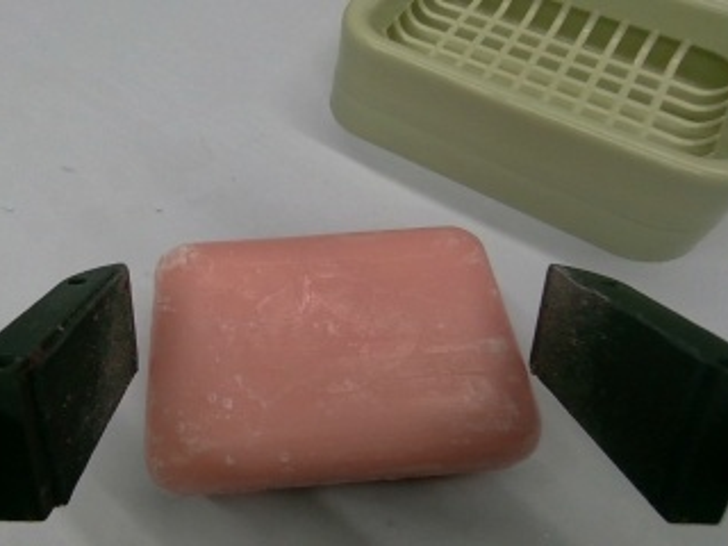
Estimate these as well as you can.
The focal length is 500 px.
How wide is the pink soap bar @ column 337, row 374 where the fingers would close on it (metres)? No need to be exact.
0.07
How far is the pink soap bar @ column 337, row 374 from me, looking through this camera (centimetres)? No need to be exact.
10
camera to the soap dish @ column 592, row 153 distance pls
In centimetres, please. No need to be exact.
13
